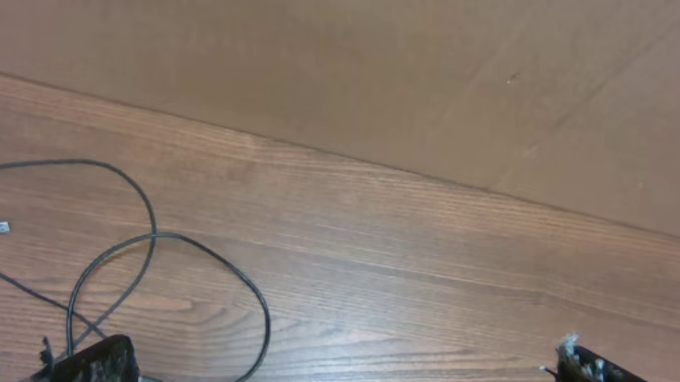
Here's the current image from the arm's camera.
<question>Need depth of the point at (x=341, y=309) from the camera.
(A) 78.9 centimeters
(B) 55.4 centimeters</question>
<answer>B</answer>
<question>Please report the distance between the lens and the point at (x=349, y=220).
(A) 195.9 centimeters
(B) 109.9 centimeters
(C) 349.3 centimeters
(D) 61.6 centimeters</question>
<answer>D</answer>
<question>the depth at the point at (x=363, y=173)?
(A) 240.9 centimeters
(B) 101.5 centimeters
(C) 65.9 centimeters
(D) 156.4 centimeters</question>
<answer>C</answer>
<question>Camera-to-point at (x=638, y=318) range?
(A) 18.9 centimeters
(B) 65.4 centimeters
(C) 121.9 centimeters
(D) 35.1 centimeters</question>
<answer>B</answer>
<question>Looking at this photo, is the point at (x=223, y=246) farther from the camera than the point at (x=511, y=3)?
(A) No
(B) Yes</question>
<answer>B</answer>
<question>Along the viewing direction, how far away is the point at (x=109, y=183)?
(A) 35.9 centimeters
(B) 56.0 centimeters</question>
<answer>B</answer>
